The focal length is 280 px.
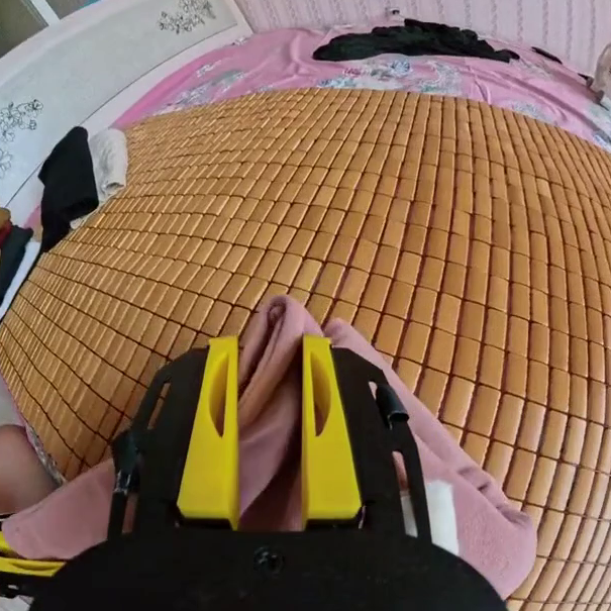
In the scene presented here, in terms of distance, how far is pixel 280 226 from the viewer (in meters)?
0.331

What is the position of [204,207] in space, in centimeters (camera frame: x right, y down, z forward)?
(-14.2, -14.4, 37.8)

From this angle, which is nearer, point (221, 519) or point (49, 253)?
point (221, 519)

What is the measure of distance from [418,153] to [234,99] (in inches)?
20.16

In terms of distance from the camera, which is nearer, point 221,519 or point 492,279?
point 221,519

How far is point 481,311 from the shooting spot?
9.36 inches

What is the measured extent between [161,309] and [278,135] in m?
0.357

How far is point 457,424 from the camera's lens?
194mm

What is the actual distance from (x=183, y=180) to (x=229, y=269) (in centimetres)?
24.9

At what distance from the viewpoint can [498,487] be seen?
6.20 inches

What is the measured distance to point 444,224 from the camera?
0.957ft

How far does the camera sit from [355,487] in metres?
0.059

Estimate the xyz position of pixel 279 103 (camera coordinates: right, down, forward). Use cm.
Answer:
(-4.4, -43.4, 52.4)

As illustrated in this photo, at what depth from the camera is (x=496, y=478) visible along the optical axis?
166 millimetres

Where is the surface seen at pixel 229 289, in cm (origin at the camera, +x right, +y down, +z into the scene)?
(-8.1, -1.8, 29.7)

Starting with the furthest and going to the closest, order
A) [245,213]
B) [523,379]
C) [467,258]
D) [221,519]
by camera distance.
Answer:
[245,213] > [467,258] > [523,379] > [221,519]

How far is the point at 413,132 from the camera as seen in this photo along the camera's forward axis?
0.390 m

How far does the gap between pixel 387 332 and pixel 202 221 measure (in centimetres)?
28.1

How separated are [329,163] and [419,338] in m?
0.276

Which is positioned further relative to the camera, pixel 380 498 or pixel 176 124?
pixel 176 124

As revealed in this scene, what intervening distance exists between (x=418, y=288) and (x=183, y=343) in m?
0.243

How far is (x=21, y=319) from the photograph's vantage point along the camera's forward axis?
1.266ft

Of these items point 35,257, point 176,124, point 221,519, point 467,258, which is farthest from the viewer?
point 176,124
